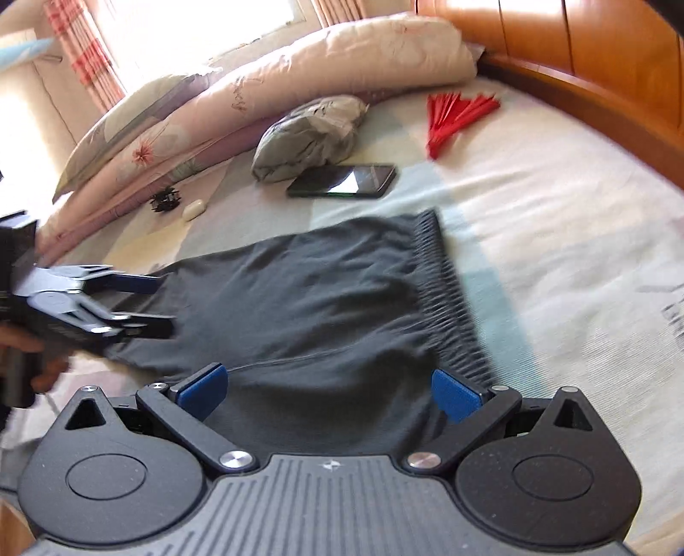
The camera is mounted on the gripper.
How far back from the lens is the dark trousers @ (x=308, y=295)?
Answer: 0.291 meters
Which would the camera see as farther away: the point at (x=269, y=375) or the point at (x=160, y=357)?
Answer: the point at (x=160, y=357)
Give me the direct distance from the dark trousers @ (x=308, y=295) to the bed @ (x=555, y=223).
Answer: 0.248 meters
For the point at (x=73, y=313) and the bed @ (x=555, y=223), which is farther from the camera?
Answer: the bed @ (x=555, y=223)
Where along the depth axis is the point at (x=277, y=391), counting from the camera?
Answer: 0.224 meters
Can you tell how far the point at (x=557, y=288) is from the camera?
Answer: 0.200 meters
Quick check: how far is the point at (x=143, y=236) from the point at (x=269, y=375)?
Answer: 0.581 meters
